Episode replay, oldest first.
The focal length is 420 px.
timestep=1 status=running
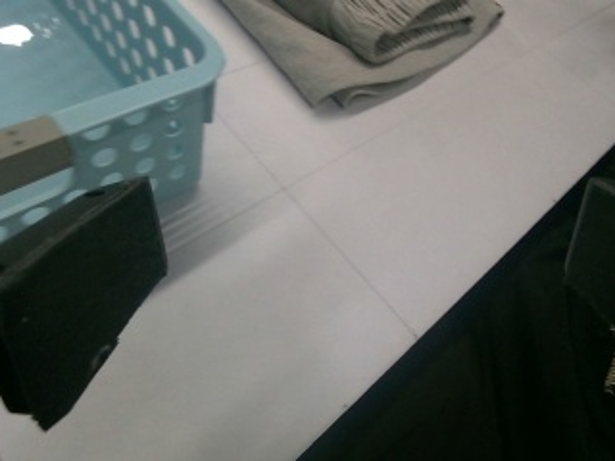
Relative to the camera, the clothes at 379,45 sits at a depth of thirty centimetres.
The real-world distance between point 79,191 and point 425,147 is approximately twenty centimetres.
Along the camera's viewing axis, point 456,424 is twenty-four centimetres out.
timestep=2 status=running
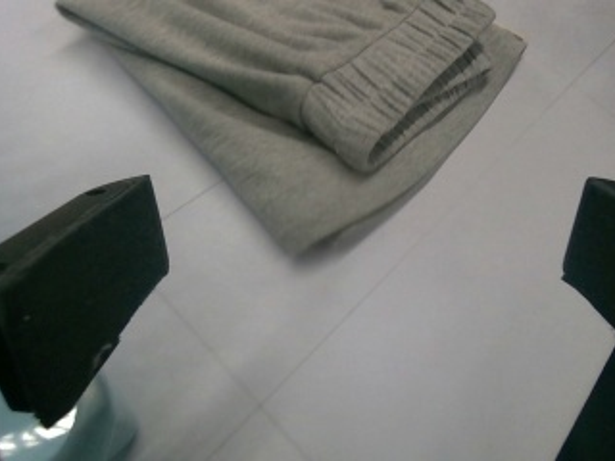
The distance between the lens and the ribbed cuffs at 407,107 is twenty-one centimetres.
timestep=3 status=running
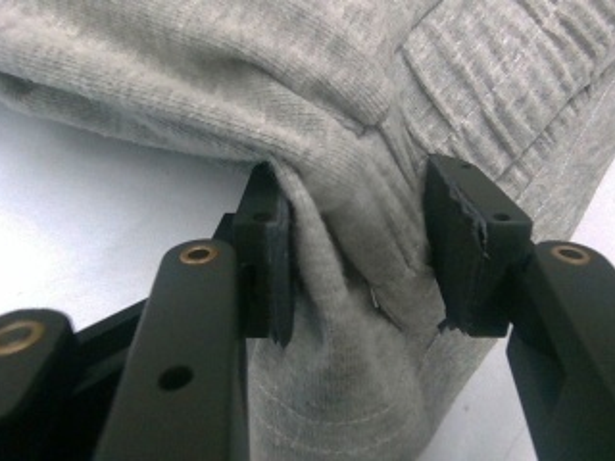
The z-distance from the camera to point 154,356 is five centimetres.
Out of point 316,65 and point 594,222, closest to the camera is point 316,65.
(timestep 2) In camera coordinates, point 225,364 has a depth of eighteen centimetres.
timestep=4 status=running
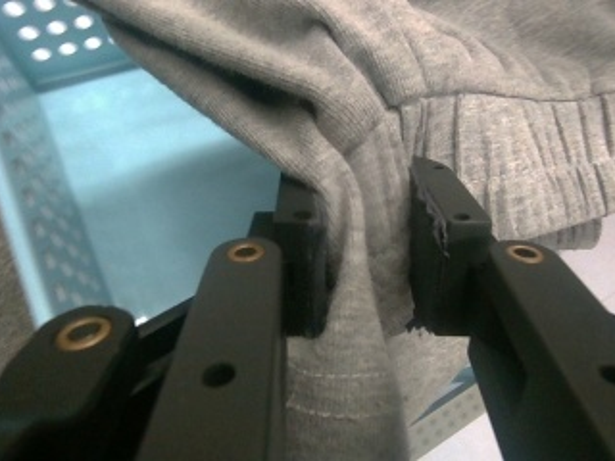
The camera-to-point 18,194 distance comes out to seventeen centimetres.
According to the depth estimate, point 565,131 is fourteen centimetres from the camera.
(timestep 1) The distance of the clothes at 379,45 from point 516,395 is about twenty-five centimetres.
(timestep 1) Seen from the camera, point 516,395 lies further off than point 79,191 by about nine centimetres.
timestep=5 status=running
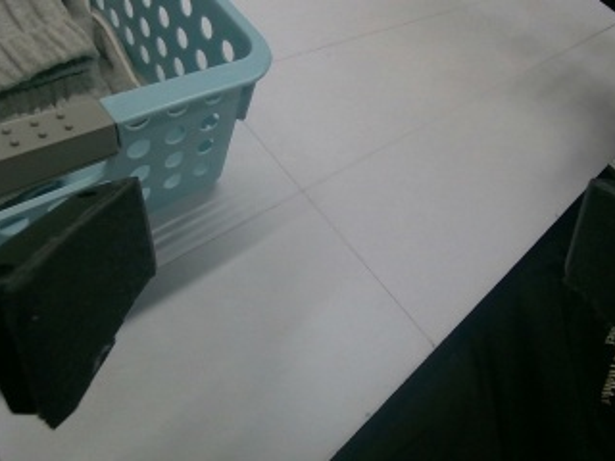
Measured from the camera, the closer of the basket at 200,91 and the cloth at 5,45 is the basket.
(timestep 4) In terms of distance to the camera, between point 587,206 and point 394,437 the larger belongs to point 587,206.
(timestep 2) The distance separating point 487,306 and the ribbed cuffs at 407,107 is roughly eleven centimetres.
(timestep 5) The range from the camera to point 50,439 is fifteen centimetres.
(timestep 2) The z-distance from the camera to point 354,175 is twenty-one centimetres.
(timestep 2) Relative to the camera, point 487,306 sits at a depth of twenty centimetres.
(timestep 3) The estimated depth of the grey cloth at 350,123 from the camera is eight centimetres.
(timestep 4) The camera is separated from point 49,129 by twenty-six centimetres.
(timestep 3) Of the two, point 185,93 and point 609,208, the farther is point 609,208.
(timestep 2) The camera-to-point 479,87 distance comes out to twenty-six centimetres.
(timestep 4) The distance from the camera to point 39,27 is twenty-four centimetres.
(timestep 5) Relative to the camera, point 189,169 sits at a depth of nineteen centimetres.
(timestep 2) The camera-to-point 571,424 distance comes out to eighteen centimetres.
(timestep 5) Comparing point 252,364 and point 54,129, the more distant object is point 252,364.
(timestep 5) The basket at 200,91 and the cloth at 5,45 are ten centimetres apart.
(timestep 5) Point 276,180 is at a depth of twenty-three centimetres.
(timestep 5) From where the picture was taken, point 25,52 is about seventeen centimetres away.
